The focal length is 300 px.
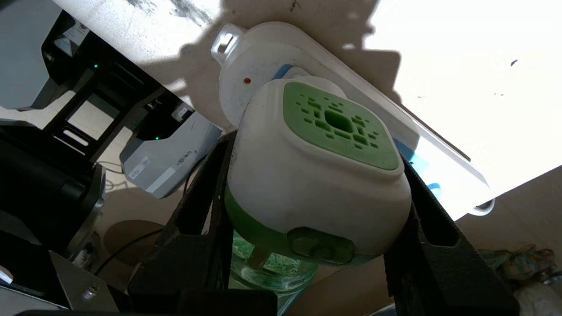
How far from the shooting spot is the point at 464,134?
19.2 cm

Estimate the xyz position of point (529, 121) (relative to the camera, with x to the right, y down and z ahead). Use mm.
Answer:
(153, -22, 186)

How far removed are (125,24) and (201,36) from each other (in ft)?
0.136

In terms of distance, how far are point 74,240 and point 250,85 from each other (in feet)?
0.949

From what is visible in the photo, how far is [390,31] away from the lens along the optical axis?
157 millimetres

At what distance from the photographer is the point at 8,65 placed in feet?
2.200

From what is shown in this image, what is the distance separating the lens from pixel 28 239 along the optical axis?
26.2 centimetres

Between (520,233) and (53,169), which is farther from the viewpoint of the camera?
(520,233)

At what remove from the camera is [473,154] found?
20.1 centimetres

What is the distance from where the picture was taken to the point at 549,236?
4.447 ft

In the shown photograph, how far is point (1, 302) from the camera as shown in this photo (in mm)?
225

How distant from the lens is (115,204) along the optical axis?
4.275 ft

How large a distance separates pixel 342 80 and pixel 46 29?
2.435 ft

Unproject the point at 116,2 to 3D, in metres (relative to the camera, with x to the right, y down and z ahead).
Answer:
(-0.085, -0.080, 0.156)

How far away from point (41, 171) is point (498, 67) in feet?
1.365

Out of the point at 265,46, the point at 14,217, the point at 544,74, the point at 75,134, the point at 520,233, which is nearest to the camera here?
the point at 265,46

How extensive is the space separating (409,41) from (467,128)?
71 mm

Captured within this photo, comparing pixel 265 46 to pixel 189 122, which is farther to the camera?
pixel 189 122

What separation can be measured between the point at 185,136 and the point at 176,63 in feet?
2.026

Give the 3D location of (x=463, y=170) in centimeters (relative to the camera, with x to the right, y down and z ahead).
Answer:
(11.3, 0.7, 18.8)

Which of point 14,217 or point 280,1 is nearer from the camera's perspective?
point 280,1

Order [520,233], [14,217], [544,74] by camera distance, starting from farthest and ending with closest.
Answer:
[520,233]
[14,217]
[544,74]

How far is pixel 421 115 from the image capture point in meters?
0.184
